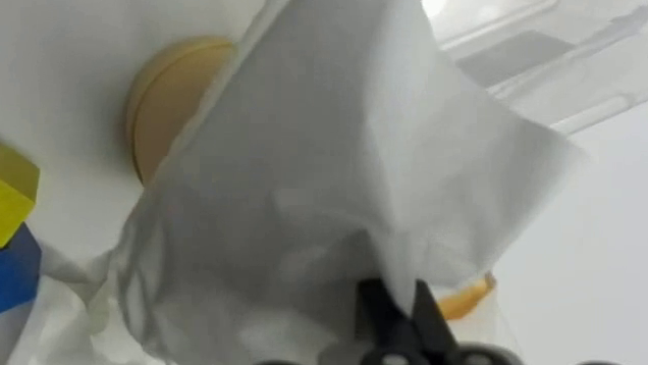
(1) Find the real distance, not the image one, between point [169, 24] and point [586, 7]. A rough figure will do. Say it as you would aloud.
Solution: Two hundred forty-seven millimetres
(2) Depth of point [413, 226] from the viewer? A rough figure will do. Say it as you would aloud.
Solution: One hundred sixty-four millimetres
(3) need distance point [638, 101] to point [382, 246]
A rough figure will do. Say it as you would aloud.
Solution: Two hundred sixty-two millimetres
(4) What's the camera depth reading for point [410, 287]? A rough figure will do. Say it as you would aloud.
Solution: One hundred fifty-seven millimetres
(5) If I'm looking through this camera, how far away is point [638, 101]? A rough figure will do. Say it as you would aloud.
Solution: Three hundred seventy-eight millimetres
